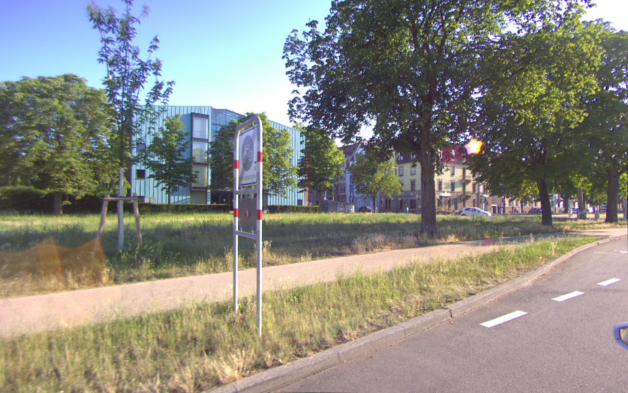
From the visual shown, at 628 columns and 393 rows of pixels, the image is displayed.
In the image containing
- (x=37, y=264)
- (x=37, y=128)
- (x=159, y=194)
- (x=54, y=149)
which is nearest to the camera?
(x=37, y=264)

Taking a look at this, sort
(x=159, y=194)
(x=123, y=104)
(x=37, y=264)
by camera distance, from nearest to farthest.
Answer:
(x=37, y=264), (x=123, y=104), (x=159, y=194)

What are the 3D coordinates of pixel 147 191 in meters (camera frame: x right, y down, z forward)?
(-21.55, -0.94, 40.96)

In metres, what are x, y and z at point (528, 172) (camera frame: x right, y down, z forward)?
(13.93, -1.67, 21.18)

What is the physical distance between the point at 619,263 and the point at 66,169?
3066 centimetres

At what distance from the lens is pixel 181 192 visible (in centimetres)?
4334

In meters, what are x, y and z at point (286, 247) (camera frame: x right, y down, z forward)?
(-0.81, 1.25, 8.66)

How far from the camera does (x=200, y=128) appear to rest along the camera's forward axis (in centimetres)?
4465

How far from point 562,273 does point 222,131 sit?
103 feet

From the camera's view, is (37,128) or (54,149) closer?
(37,128)

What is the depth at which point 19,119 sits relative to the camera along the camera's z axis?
23.1 meters

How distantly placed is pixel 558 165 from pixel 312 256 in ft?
48.6

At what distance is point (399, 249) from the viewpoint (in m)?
9.21

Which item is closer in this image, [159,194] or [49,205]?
[49,205]

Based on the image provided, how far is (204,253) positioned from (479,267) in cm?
600

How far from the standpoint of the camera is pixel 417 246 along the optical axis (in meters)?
9.74

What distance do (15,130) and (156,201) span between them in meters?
20.8

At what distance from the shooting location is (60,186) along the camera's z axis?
25726 millimetres

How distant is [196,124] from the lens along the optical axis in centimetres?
4444

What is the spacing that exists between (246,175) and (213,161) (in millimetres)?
31028

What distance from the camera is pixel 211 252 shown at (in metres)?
7.47

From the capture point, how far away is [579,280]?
629 cm

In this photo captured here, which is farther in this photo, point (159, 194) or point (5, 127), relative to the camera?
point (159, 194)
